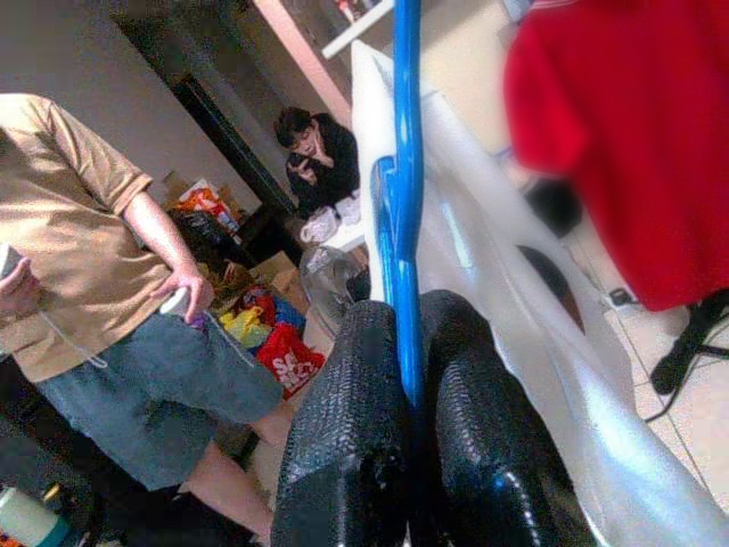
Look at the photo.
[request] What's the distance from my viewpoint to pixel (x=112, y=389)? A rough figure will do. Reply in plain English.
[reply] From the lens, pixel (x=112, y=389) is about 38 inches away.
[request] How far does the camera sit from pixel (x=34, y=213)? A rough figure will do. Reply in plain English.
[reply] The depth of pixel (x=34, y=213) is 35 inches.
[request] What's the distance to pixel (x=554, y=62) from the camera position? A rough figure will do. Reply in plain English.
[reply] The z-distance from the camera to pixel (x=554, y=62) is 29 inches.
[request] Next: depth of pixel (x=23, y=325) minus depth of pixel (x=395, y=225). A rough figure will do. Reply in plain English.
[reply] The depth gap between pixel (x=395, y=225) and the farther pixel (x=23, y=325) is 31 inches.
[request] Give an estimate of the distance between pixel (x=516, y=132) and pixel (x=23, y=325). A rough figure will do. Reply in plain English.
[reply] A string stretched from pixel (x=516, y=132) to pixel (x=23, y=325) would measure 39 inches.
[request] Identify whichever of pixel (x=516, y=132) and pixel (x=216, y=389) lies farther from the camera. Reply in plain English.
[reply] Looking at pixel (x=516, y=132) and pixel (x=216, y=389), the one further back is pixel (x=216, y=389).
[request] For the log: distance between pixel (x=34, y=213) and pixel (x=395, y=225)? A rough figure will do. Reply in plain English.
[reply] Straight-line distance, pixel (x=34, y=213) to pixel (x=395, y=225): 41 inches.
